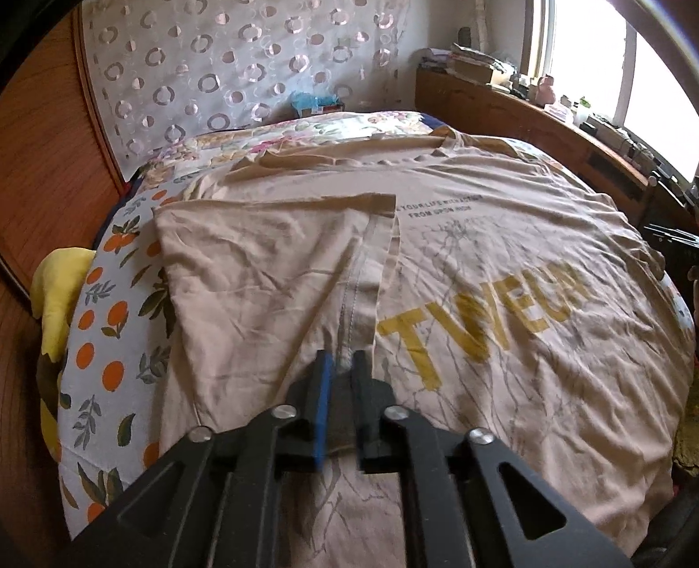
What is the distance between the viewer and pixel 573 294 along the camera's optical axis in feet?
0.509

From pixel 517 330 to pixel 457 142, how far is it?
0.280 metres

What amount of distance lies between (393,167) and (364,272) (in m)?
0.154

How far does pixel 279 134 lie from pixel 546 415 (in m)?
1.231

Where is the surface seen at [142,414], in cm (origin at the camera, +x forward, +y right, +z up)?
(10.2, -10.8, -6.8)

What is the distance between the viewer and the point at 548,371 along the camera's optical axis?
0.119 metres

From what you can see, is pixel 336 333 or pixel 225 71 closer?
pixel 336 333

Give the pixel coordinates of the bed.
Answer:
(108, 315)

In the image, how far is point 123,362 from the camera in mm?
120

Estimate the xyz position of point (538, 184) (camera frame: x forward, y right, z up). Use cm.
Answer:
(26.9, 23.7, 12.7)

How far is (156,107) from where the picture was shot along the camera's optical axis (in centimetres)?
118.0

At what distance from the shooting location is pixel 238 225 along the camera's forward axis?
0.188m

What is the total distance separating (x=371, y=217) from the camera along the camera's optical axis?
7.71 inches

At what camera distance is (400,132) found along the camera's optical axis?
1.044 metres

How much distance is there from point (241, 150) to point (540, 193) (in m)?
1.024

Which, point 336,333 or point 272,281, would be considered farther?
point 272,281

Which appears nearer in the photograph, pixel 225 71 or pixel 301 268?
pixel 301 268

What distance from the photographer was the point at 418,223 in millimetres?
199
